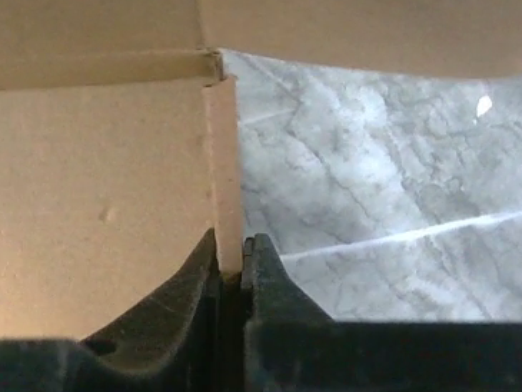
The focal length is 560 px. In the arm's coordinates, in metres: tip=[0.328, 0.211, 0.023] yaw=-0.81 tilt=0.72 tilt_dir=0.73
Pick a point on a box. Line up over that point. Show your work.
Box: at (17, 0)
Where the gripper would land: (250, 224)
Offset right in the image ≈ -0.062 m
Offset up in the image ≈ 0.061 m
Image right, in the arm's axes = (cos(yaw), sin(yaw)) = (cos(-0.81), sin(-0.81)) = (0.689, -0.724)
Image up, in the arm's axes = (-sin(yaw), cos(yaw)) = (0.724, 0.689)
Move = offset right × image right + offset up × image up = -0.062 × (0.689, -0.724) + 0.061 × (0.724, 0.689) = (0.001, 0.087) m
New position = tip + move = (0.328, 0.211) + (0.001, 0.087) = (0.329, 0.298) m
Distance to move = √(0.001² + 0.087²) = 0.087 m
Lined up already (within 0.02 m)? 0.087 ≥ 0.02, so no
